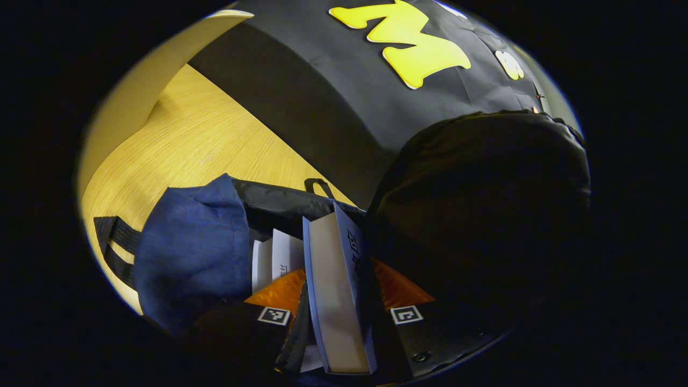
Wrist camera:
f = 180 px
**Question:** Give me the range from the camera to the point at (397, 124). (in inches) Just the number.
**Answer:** 14.7

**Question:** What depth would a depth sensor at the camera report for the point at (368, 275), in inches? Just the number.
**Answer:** 4.4

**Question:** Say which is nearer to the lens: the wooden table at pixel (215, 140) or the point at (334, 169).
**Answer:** wooden table at pixel (215, 140)

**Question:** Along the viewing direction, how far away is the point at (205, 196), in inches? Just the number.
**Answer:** 4.3

